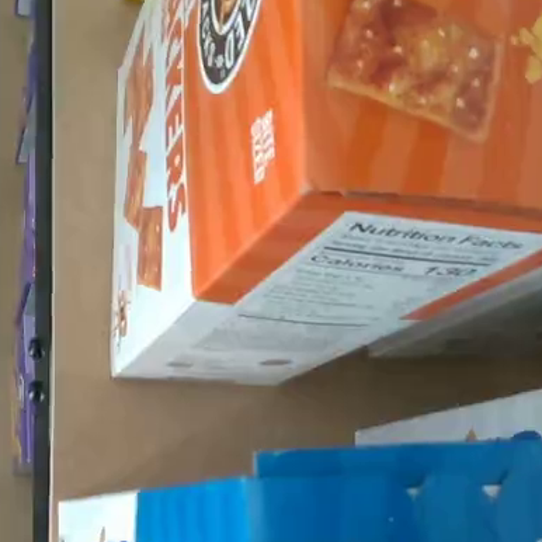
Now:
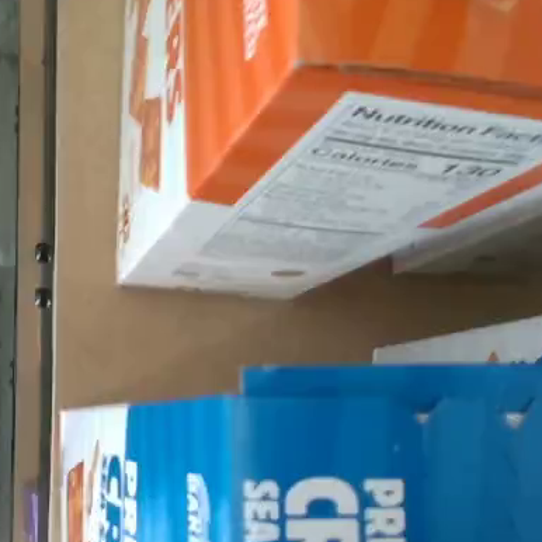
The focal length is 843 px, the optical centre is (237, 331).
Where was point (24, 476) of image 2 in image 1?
out of view
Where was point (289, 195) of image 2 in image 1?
[287, 295]
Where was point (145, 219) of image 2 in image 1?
[144, 316]
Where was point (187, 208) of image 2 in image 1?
[191, 307]
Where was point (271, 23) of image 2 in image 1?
[280, 155]
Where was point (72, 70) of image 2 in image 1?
[67, 179]
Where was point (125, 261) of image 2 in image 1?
[121, 355]
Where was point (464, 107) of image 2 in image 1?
[445, 221]
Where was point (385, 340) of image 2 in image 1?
[368, 421]
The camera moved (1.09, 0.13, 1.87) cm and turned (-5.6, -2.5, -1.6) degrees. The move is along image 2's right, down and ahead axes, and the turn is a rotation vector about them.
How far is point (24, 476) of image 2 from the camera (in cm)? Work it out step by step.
In image 1: out of view, so can't triangulate
Depth ≈ 94.5 cm
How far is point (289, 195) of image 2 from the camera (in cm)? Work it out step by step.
In image 1: (287, 295)
Lens distortion: small
Without the rotation = (287, 295) rotated by (5.6, 2.5, 1.6) degrees = (327, 214)
Parallax in x = 327 − 289 = 38 px
Pixels from centre = 327 − 237 = 90 px
Depth = (focal length × move right − pixels from centre × move ahead) / parallax = (843 × 1.09 − 90 × 1.87) / 38 = (918.87 − 168.3) / 38 = 750.57 / 38 = 19.8 cm
